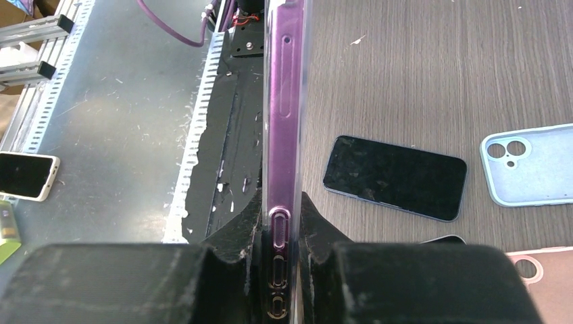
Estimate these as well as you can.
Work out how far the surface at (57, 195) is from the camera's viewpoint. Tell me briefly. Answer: From the lens, the surface at (57, 195) is about 49.0 cm away.
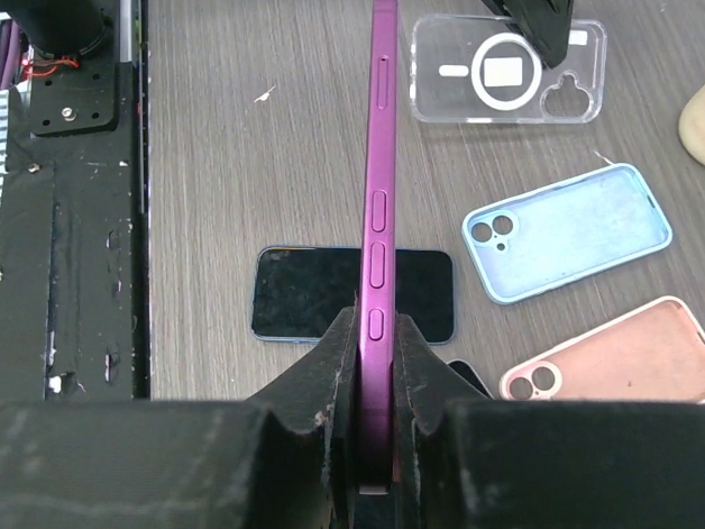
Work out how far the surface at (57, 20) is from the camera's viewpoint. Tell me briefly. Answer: From the lens, the surface at (57, 20) is about 39.5 cm away.
